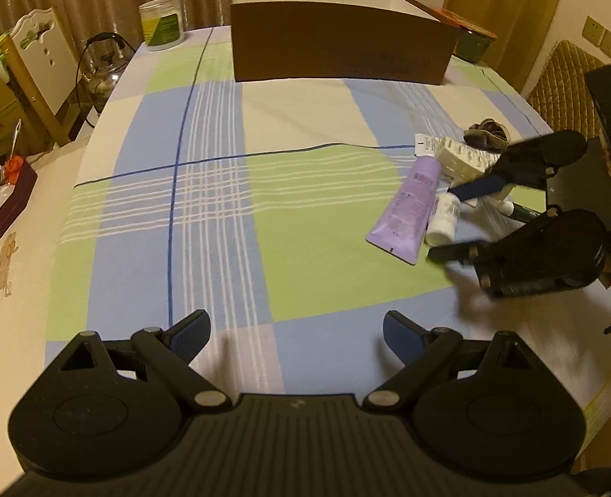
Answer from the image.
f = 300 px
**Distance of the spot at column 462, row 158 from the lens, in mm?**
That's 246 mm.

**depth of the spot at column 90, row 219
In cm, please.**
It's about 23 cm away.

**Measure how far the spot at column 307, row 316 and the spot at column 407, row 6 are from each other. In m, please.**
It comes to 0.59 m.

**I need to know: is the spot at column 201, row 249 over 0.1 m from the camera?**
Yep.

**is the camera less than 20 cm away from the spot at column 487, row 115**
Nope.

